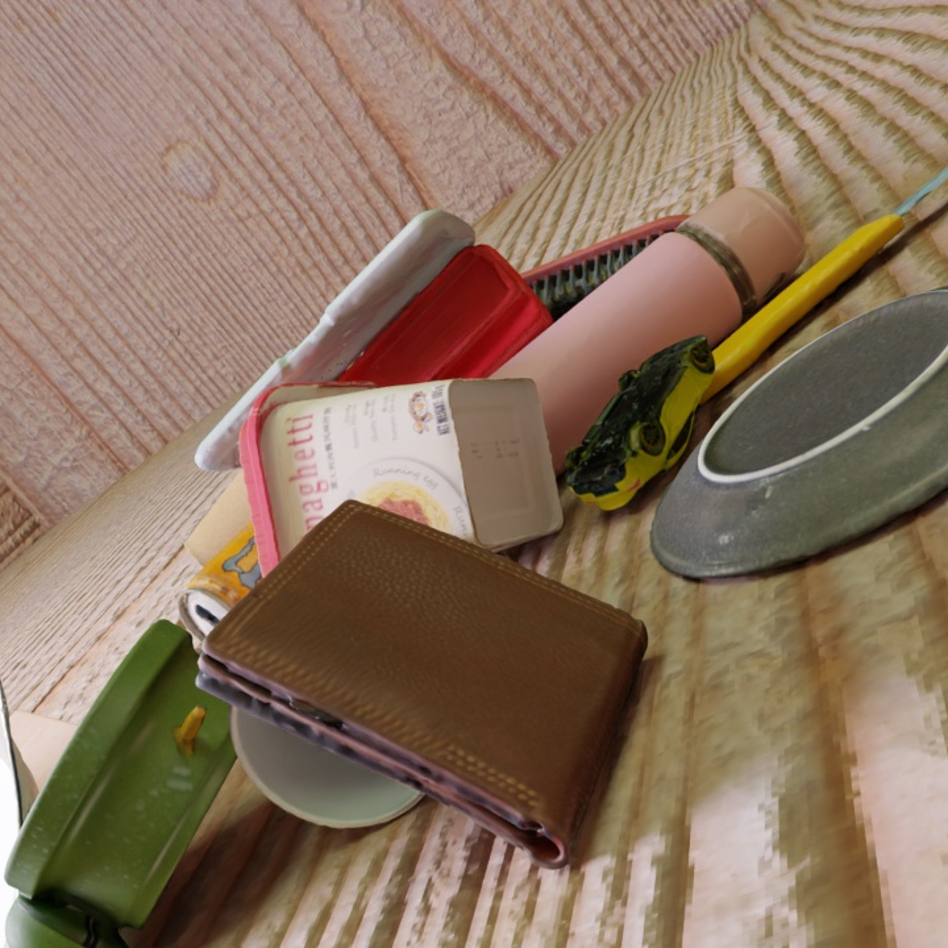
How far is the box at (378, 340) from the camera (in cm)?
67.9
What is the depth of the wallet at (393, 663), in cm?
38.4
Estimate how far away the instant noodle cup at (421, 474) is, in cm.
58.8
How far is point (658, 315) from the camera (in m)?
0.630
